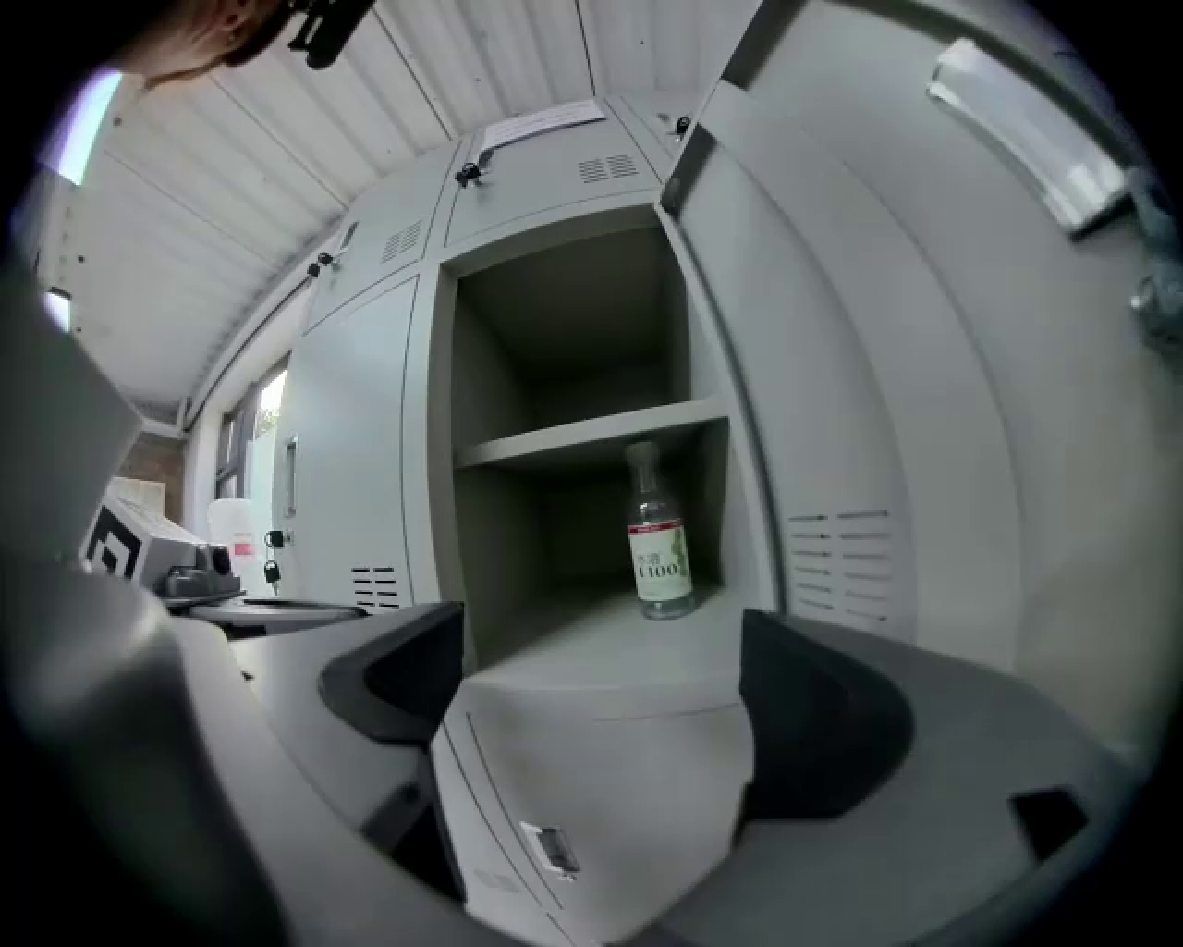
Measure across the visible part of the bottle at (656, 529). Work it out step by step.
Real size ≈ 5.9 cm
Edges: (629, 533), (683, 526)
Size in pixels = √((683 - 629)² + (533 - 526)²) = 54 px
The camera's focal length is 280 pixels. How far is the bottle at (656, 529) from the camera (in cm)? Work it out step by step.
Depth = focal length × real size / size in pixels = 280 × 5.9 / 54 = 30.6 cm
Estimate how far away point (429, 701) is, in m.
0.053
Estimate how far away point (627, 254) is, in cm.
29.5
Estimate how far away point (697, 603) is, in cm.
30.9
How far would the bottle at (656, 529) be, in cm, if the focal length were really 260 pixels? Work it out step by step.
Depth = focal length × real size / size in pixels = 260 × 5.9 / 54 = 28.4 cm
